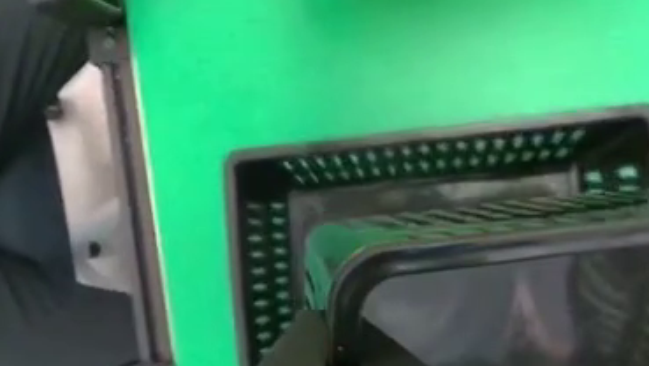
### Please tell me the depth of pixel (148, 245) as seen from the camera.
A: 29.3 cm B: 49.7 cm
A

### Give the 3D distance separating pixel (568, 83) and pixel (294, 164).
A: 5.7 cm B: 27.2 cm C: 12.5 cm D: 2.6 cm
C

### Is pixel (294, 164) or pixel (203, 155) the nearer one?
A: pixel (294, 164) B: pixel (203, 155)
A

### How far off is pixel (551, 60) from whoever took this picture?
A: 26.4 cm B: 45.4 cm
A

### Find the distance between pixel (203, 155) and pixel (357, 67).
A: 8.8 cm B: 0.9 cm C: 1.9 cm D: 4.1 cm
A

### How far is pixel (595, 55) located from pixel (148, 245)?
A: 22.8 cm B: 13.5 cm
A

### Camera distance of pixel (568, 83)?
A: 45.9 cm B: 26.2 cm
B

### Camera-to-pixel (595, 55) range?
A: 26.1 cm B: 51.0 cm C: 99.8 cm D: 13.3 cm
A

